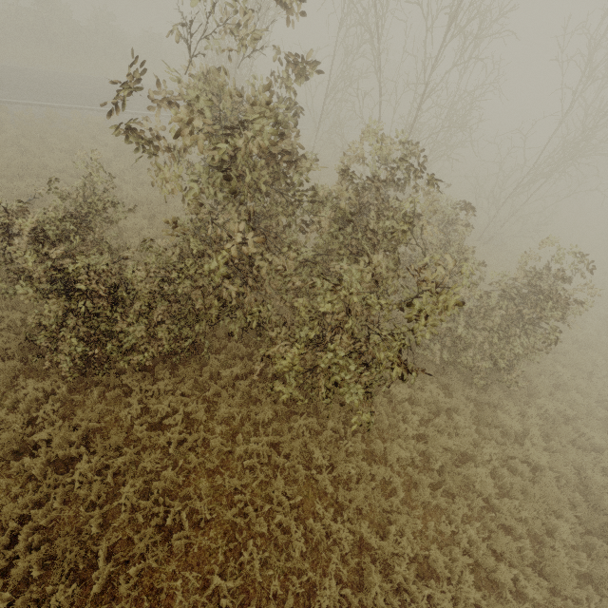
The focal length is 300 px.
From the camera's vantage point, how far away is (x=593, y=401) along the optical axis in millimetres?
10805

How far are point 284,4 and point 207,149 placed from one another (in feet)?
9.12

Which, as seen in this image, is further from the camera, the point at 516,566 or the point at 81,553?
the point at 516,566

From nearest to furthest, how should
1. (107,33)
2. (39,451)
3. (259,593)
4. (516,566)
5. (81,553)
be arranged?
(81,553) → (259,593) → (39,451) → (516,566) → (107,33)

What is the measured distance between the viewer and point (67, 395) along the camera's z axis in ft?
24.4

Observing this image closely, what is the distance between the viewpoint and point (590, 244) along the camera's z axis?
70.8ft

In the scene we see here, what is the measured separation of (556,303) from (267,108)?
8368mm

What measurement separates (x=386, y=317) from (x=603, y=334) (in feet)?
52.7

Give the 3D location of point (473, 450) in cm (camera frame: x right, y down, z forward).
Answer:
(480, 416, 861)

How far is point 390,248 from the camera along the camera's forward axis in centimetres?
663

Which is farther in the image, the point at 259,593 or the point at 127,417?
the point at 127,417

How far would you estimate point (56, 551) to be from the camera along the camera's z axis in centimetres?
545

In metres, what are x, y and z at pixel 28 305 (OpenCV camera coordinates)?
(-7.73, 0.04, 8.55)

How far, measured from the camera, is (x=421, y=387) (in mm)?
9719

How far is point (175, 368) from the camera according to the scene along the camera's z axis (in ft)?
28.3

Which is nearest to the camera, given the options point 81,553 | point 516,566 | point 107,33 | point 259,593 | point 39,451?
point 81,553

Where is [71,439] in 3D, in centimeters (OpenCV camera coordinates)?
(-506, 295, 662)

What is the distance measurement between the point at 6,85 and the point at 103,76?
8.10 meters

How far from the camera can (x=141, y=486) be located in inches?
259

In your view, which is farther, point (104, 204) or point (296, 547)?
point (104, 204)

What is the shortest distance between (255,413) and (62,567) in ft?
14.5

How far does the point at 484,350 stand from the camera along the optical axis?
888cm
